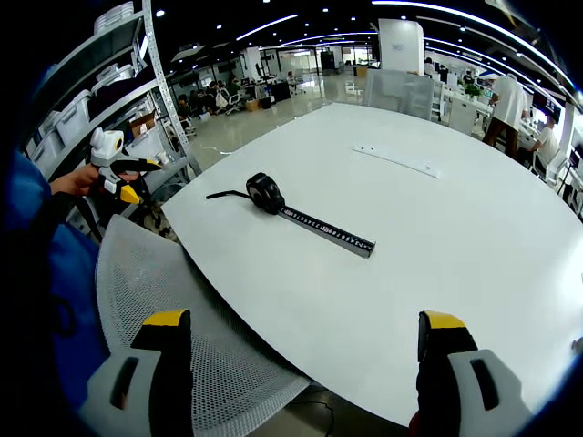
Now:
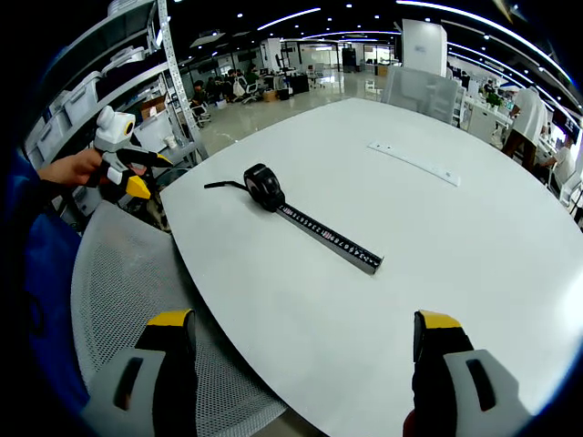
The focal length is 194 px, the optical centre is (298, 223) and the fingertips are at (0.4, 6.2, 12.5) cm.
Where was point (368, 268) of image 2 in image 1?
[363, 252]
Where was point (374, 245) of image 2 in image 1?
[367, 234]
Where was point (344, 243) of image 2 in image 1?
[341, 234]
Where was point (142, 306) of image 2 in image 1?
[164, 307]
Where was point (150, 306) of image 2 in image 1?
[175, 305]
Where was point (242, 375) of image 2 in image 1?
[263, 361]
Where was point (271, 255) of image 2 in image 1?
[278, 251]
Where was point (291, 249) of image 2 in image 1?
[295, 245]
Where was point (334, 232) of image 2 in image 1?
[331, 226]
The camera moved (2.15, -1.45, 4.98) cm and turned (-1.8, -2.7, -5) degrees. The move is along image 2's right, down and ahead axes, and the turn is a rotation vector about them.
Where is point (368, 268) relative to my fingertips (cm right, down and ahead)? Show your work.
In image 1: (363, 252)
Lens distortion: small
Corrected for the turn = (363, 252) rotated by (1.8, 2.7, 5) degrees = (370, 252)
Disparity in y = 252 − 268 = -16 px
Pixels from centre = 252 − 223 = 29 px
Depth = (focal length × move down − pixels from centre × move ahead) / disparity = (194 × (-1.45) − 29 × 4.98) / (-16) = (-281.3 − 144.42) / (-16) = -425.72 / (-16) = 26.6 cm
Right of the camera ≈ 10.2 cm
Down from the camera ≈ 6.6 cm
Offset = (right, down, depth) − fingertips = (10.2, 6.6, 26.6) − (0.4, 6.2, 12.5) = (9.8, 0.4, 14.1) cm
Would closing now pinch that exact spot? no
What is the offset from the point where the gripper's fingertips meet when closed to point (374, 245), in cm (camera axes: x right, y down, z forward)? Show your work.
In image 1: (367, 234)
Lens distortion: too large to triangulate
Estimated depth ≈ 31.0 cm
Right of the camera ≈ 12.9 cm
Down from the camera ≈ 3.7 cm
Offset = (right, down, depth) − fingertips = (12.9, 3.7, 31.0) − (0.4, 6.2, 12.5) = (12.5, -2.5, 18.5) cm
Would closing now pinch that exact spot? no
